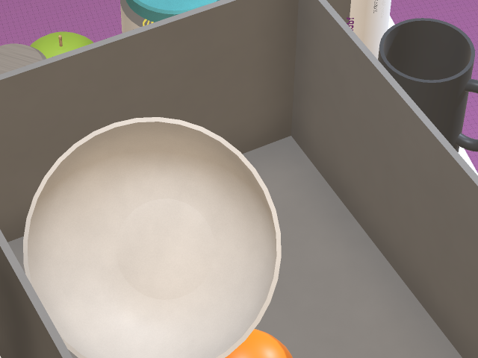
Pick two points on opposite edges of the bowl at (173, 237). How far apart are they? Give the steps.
Real size ≈ 16.9 cm
Endpoints: (24, 237), (280, 237)
Size in pixels = 280 − 24 = 256 px
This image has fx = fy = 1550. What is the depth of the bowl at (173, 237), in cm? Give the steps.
Distance from the camera = focal length × real size ÷ size in pixels = 1550 × 16.9 ÷ 256 = 102.3 cm
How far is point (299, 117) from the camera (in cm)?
124.0
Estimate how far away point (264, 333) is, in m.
1.027
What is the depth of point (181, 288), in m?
1.039
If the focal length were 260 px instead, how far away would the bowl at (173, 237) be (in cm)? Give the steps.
Distance from the camera = focal length × real size ÷ size in pixels = 260 × 16.9 ÷ 256 = 17.2 cm
